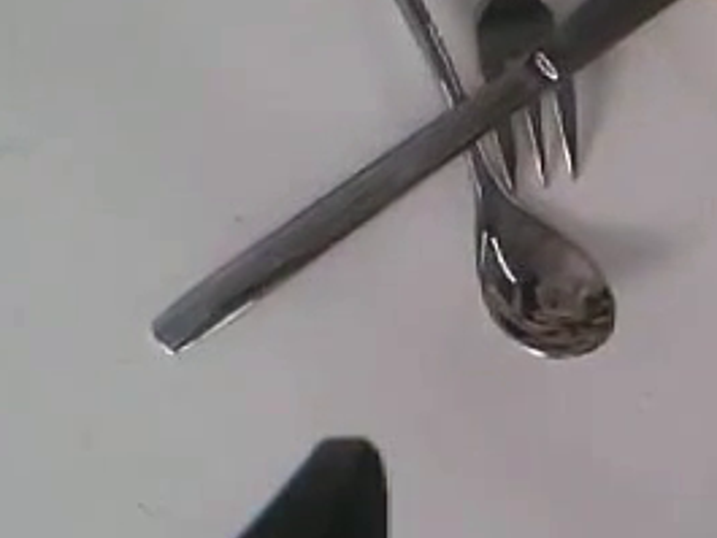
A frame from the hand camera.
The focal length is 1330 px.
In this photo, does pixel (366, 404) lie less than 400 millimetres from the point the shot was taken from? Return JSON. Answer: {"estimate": true}
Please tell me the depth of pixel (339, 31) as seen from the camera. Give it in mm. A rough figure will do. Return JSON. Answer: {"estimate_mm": 326}
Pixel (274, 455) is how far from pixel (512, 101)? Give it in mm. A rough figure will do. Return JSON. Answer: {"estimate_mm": 100}
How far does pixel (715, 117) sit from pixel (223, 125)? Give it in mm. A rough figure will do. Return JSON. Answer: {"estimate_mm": 124}
